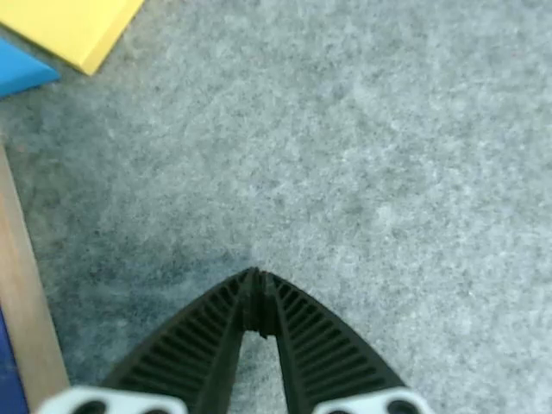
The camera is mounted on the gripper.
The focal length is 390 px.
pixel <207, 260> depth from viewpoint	13.8 centimeters
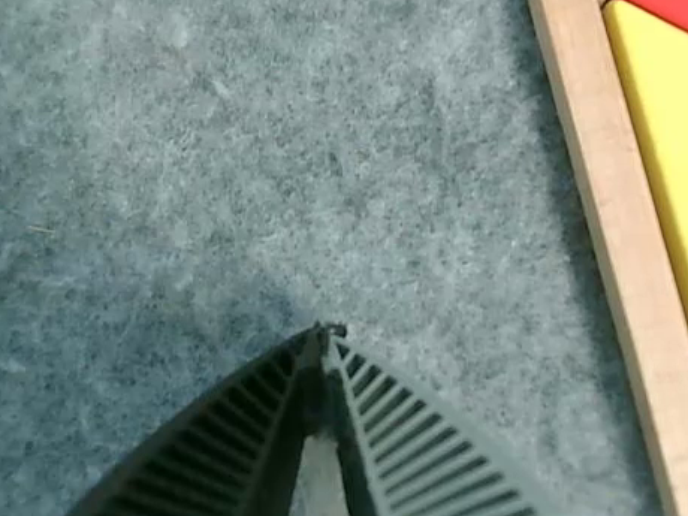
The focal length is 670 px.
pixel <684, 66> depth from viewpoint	12.4 centimeters
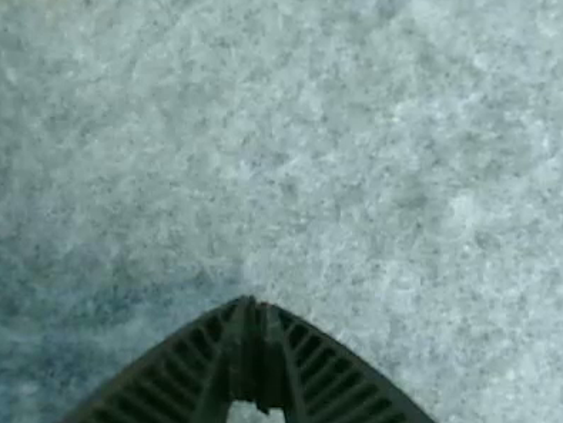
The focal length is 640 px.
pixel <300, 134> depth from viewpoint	14.1 centimeters
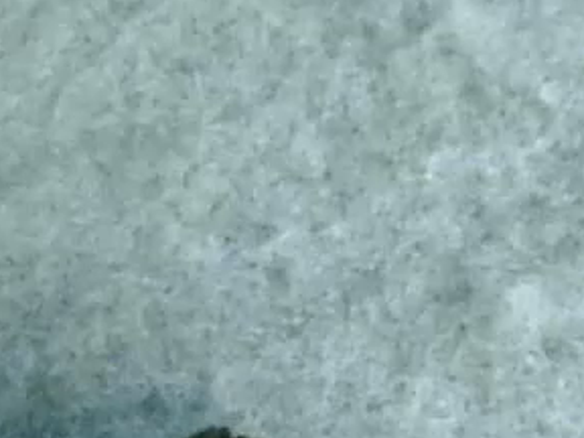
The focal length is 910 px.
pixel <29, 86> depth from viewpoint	14.7 centimeters
